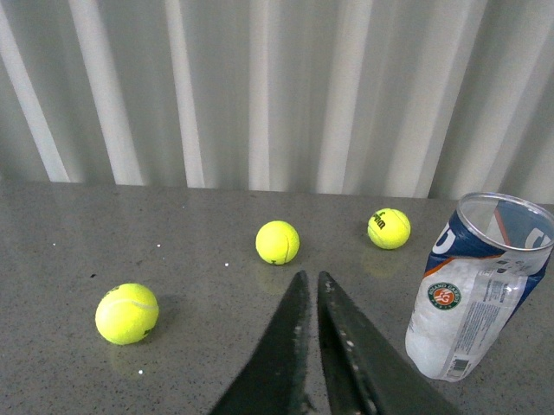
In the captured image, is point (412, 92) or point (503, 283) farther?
point (412, 92)

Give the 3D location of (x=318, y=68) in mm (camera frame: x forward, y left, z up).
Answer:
(632, -78, 264)

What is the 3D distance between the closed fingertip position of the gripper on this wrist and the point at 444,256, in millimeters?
253

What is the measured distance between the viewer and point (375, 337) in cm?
7.2

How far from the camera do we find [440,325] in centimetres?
34.0

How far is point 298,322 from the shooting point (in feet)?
0.248

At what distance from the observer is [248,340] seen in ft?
1.363

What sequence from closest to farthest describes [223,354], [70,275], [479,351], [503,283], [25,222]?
1. [503,283]
2. [479,351]
3. [223,354]
4. [70,275]
5. [25,222]

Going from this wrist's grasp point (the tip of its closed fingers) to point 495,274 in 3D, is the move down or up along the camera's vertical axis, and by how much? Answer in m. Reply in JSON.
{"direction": "down", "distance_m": 0.032}

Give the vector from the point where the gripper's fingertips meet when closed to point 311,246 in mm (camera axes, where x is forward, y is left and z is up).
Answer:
(482, -49, -36)

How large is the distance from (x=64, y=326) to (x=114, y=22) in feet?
1.633

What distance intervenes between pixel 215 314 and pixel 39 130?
56.0 centimetres

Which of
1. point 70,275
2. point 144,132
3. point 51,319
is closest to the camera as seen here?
point 51,319

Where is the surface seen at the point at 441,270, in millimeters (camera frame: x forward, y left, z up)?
(319, -152, -53)

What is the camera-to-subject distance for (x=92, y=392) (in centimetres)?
35.4

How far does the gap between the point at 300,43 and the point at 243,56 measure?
10.4 centimetres

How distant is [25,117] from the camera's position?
2.247 feet

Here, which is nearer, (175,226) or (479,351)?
(479,351)

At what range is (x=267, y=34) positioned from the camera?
1.893ft

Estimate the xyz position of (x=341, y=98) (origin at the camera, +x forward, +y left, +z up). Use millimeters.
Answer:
(641, -120, 211)

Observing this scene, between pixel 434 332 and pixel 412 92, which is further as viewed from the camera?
pixel 412 92

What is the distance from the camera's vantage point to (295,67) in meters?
0.627

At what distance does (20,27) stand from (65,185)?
30.2 cm

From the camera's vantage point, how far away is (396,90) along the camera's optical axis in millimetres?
652

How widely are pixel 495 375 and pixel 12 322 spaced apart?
583mm

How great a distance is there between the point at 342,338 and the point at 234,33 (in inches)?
24.88

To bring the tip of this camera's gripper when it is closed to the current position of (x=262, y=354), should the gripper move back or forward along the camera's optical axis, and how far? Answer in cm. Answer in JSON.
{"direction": "back", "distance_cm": 3.5}
